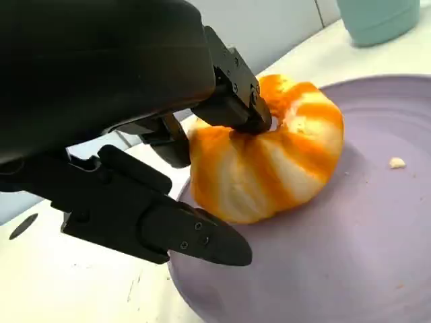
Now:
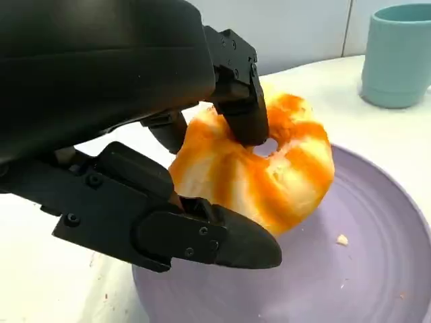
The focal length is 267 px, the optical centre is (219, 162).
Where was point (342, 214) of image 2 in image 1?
[383, 140]
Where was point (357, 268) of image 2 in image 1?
[427, 181]
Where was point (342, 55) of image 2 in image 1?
[324, 26]
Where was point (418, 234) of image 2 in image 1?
out of view
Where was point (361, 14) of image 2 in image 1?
out of view
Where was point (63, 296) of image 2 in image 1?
out of view
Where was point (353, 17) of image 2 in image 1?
out of view
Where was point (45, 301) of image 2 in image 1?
out of view
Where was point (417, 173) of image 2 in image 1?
out of view
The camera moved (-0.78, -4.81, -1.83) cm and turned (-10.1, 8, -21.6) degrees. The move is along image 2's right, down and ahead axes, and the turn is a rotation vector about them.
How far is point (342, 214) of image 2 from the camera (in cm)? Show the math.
In image 1: (383, 140)
Lens distortion: small
With the camera's turn undone = (383, 140) rotated by (10.1, -8, 21.6) degrees = (343, 148)
Parallax in y = 148 - 214 = -66 px
Pixels from centre = 148 - 162 = -14 px
Depth = (focal length × move down - pixels from centre × move ahead) / parallax = (267 × (-4.81) - (-14) × (-1.83)) / (-66) = (-1284.27 - 25.62) / (-66) = -1309.89 / (-66) = 19.8 cm
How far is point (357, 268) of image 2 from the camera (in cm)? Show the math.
In image 1: (427, 181)
Lens distortion: too large to triangulate
Depth by eye ≈ 16.8 cm
